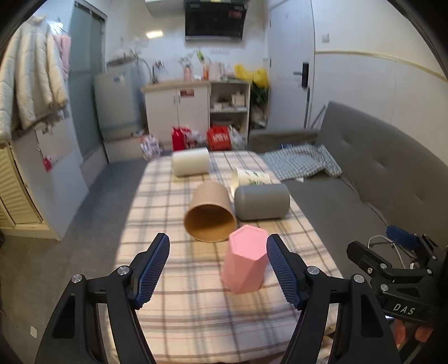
In a camera frame with z pointing forward, is the z-offset from the grey cup at [261, 203] to the pink cup at [245, 263] positive or negative?
negative

Moving the pink cup at [245, 263] and the grey cup at [261, 203] only sideways so that one eclipses the other as seen from the camera, which does the eclipsing, the grey cup at [261, 203] or the pink cup at [245, 263]?
the pink cup

Suppose the camera faces due south. Is the white cup at [191, 165] on the east or west side of the grey cup at [261, 203]?
east

